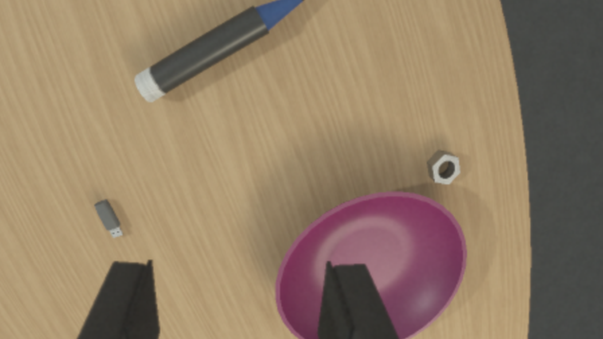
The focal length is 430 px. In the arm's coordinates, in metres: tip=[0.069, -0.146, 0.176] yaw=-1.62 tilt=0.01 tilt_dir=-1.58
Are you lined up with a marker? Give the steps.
Marker: pixel (214, 46)
Going straight down, the gripper lands at: (238, 122)
Offset right in the picture ≈ -0.012 m
Offset up in the picture ≈ 0.046 m
Picture right, in the arm's axes = (cos(yaw), sin(yaw)) = (cos(-1.62), sin(-1.62)) = (-0.049, -0.999)
Picture up, in the arm's axes = (-sin(yaw), cos(yaw)) = (0.999, -0.049)
Move = offset right × picture right + offset up × picture up = -0.012 × (-0.049, -0.999) + 0.046 × (0.999, -0.049) = (0.047, 0.010) m
Target = tip + move = (0.069, -0.146) + (0.047, 0.010) = (0.116, -0.136) m
Length of the move = √(0.047² + 0.010²) = 0.048 m
Lined up (within 0.02 m)? 0.048 ≥ 0.02, so no
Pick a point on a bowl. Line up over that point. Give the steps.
Bowl: pixel (395, 254)
Going straight down, the gripper lands at: (238, 122)
Offset right in the picture ≈ 0.111 m
Offset up in the picture ≈ -0.094 m
Picture right, in the arm's axes = (cos(yaw), sin(yaw)) = (cos(-1.62), sin(-1.62)) = (-0.049, -0.999)
Picture up, in the arm's axes = (-sin(yaw), cos(yaw)) = (0.999, -0.049)
Move = offset right × picture right + offset up × picture up = 0.111 × (-0.049, -0.999) + (-0.094) × (0.999, -0.049) = (-0.099, -0.106) m
Target = tip + move = (0.069, -0.146) + (-0.099, -0.106) = (-0.030, -0.252) m
Length of the move = √((-0.099)² + (-0.106)²) = 0.145 m
Lined up before moving (within 0.02 m)? 0.145 ≥ 0.02, so no
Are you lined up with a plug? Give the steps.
Plug: pixel (108, 218)
Going straight down, the gripper lands at: (238, 122)
Offset right in the picture ≈ -0.083 m
Offset up in the picture ≈ -0.063 m
Picture right, in the arm's axes = (cos(yaw), sin(yaw)) = (cos(-1.62), sin(-1.62)) = (-0.049, -0.999)
Picture up, in the arm's axes = (-sin(yaw), cos(yaw)) = (0.999, -0.049)
Move = offset right × picture right + offset up × picture up = -0.083 × (-0.049, -0.999) + (-0.063) × (0.999, -0.049) = (-0.059, 0.086) m
Target = tip + move = (0.069, -0.146) + (-0.059, 0.086) = (0.010, -0.060) m
Length of the move = √((-0.059)² + 0.086²) = 0.104 m
Lined up (within 0.02 m)? 0.104 ≥ 0.02, so no
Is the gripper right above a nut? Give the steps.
Nut: pixel (450, 170)
Going straight down, the gripper lands at: (238, 122)
Offset right in the picture ≈ 0.142 m
Offset up in the picture ≈ -0.030 m
Picture right, in the arm's axes = (cos(yaw), sin(yaw)) = (cos(-1.62), sin(-1.62)) = (-0.049, -0.999)
Picture up, in the arm's axes = (-sin(yaw), cos(yaw)) = (0.999, -0.049)
Move = offset right × picture right + offset up × picture up = 0.142 × (-0.049, -0.999) + (-0.030) × (0.999, -0.049) = (-0.037, -0.140) m
Target = tip + move = (0.069, -0.146) + (-0.037, -0.140) = (0.032, -0.286) m
Length of the move = √((-0.037)² + (-0.140)²) = 0.145 m
Lined up (within 0.02 m)? 0.145 ≥ 0.02, so no
